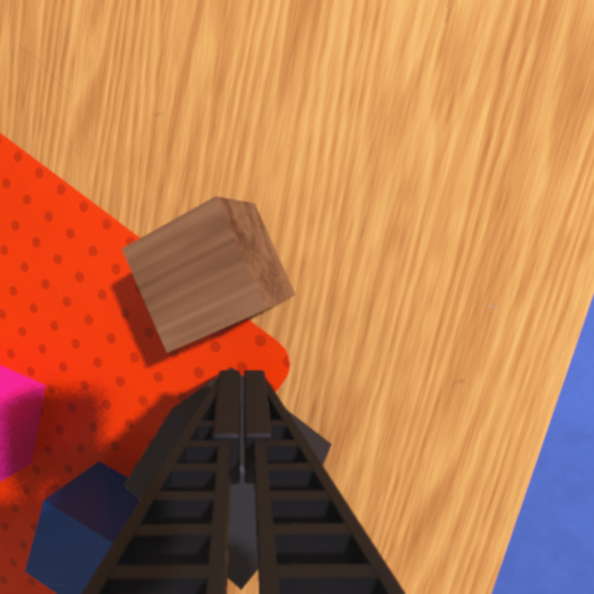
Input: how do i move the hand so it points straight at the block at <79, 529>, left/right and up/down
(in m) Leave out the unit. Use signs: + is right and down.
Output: (-0.073, 0.094)
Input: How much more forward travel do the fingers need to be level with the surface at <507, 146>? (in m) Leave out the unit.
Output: 0.058
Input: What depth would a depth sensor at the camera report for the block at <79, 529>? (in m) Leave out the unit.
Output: 0.221
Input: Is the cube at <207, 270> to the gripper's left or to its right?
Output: left
